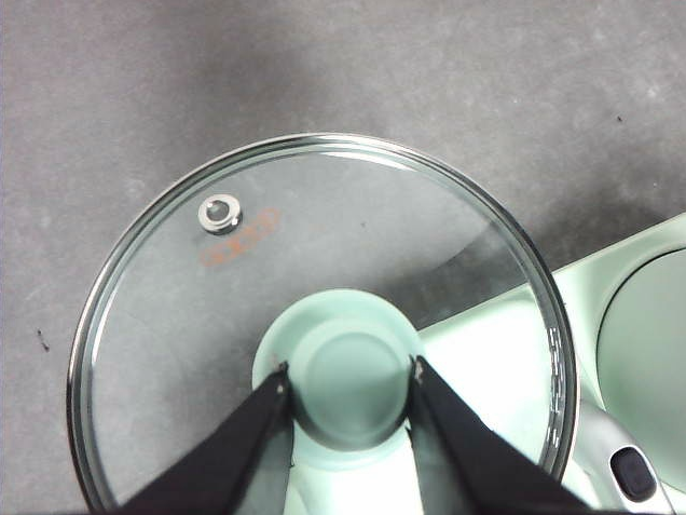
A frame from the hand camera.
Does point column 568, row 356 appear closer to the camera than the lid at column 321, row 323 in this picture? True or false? False
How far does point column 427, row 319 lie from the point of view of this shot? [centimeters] 34.6cm
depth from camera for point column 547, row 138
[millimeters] 383mm
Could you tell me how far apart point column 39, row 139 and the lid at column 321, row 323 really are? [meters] 0.339m
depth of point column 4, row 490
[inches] 12.7in
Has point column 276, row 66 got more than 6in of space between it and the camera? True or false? True
